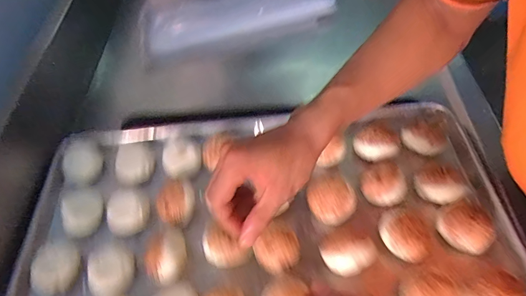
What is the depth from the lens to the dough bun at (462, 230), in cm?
44.1
